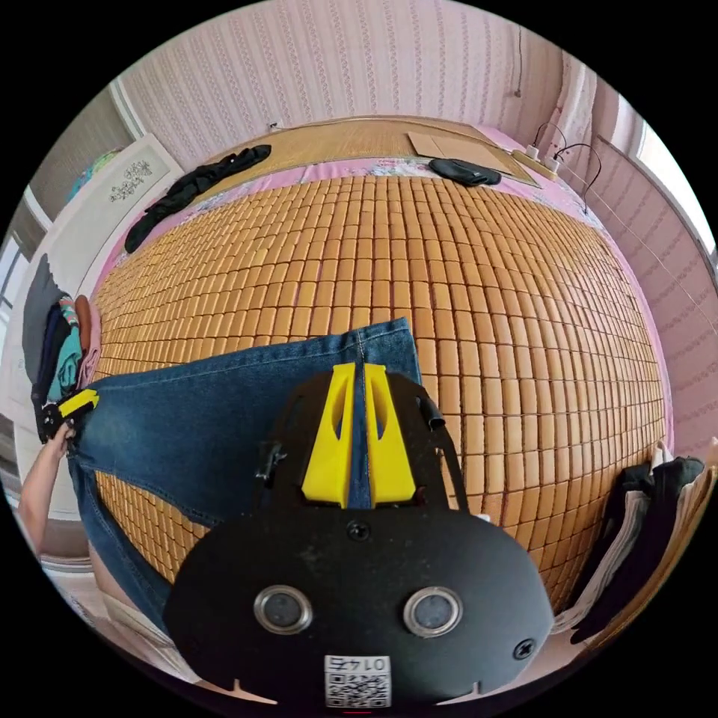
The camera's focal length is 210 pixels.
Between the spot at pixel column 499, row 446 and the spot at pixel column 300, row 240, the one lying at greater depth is the spot at pixel column 300, row 240.
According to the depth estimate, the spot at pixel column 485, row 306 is 208 mm from the camera.
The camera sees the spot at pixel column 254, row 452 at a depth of 186 mm.
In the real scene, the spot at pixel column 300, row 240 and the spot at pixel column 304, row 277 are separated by 80 mm, point to point.
